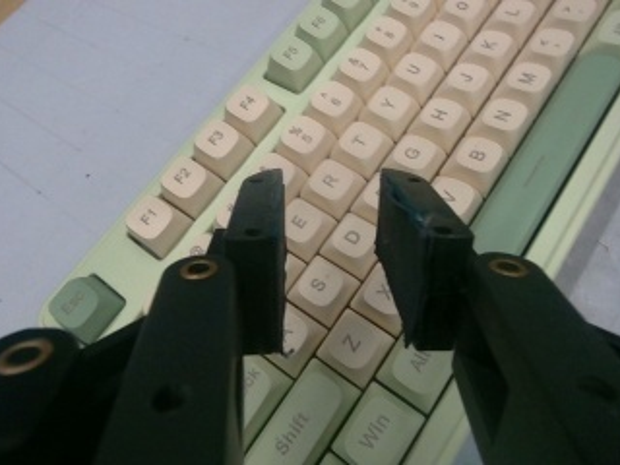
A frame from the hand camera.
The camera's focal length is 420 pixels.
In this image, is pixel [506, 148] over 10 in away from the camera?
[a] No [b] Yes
[a] No
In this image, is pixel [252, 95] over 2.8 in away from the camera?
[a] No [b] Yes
[b] Yes
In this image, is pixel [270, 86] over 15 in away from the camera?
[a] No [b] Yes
[a] No
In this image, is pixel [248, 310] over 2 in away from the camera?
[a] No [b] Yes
[b] Yes
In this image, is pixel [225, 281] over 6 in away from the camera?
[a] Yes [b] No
[b] No
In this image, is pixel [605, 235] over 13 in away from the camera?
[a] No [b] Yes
[a] No
